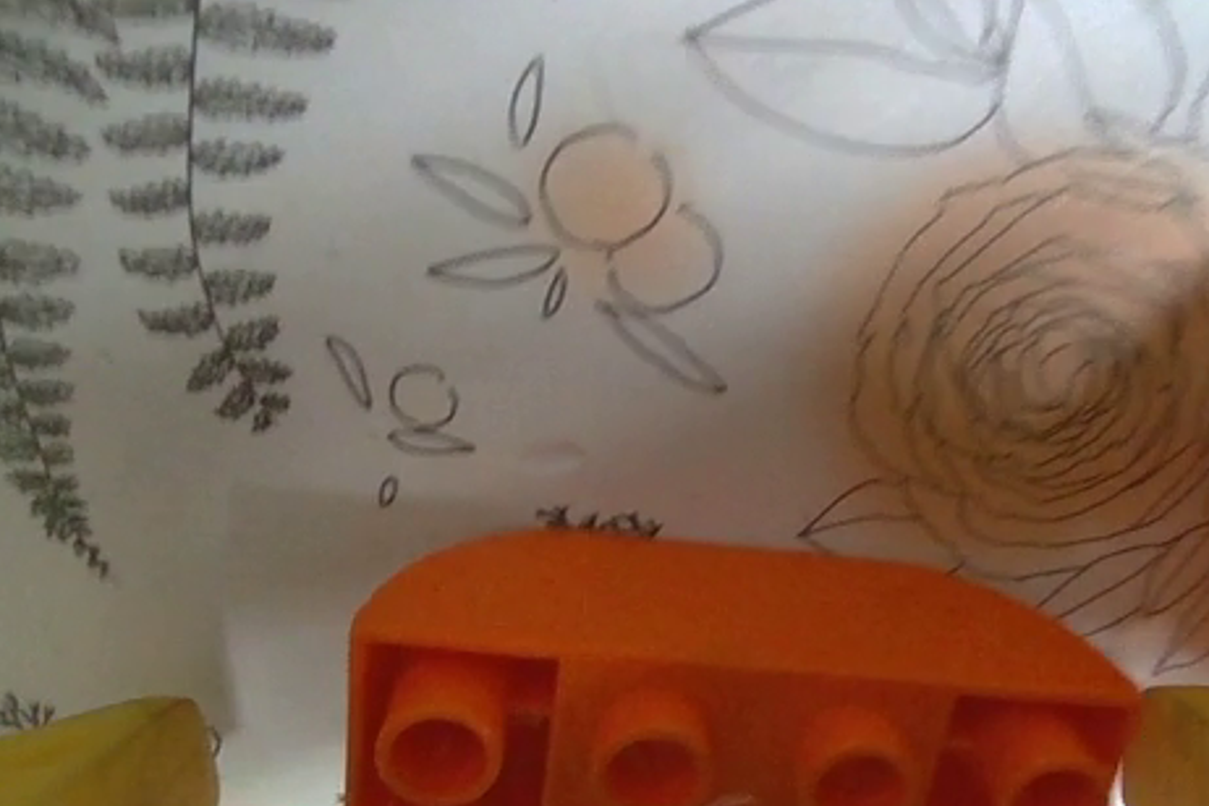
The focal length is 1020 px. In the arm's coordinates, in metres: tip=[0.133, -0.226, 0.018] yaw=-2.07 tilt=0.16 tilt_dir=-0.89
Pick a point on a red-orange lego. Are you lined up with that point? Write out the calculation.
Red-orange lego: pixel (723, 770)
Going straight down, the gripper lands at: (672, 738)
Offset right in the picture ≈ 0.004 m
Offset up in the picture ≈ 0.005 m, after correcting for the viewing angle (in raw pixels, the point is below the landing spot)
Picture right, in the arm's axes = (cos(yaw), sin(yaw)) = (cos(-2.07), sin(-2.07)) = (-0.479, -0.878)
Picture up, in the arm's axes = (-sin(yaw), cos(yaw)) = (0.878, -0.479)
Move = offset right * picture right + offset up * picture up = 0.004 * (-0.479, -0.878) + 0.005 * (0.878, -0.479) = (0.002, -0.006) m
Target = tip + move = (0.133, -0.226) + (0.002, -0.006) = (0.135, -0.232) m
Length of the move = sqrt(0.002^2 + (-0.006)^2) = 0.006 m
Lined up (within 0.02 m)? 0.006 < 0.02, so yes
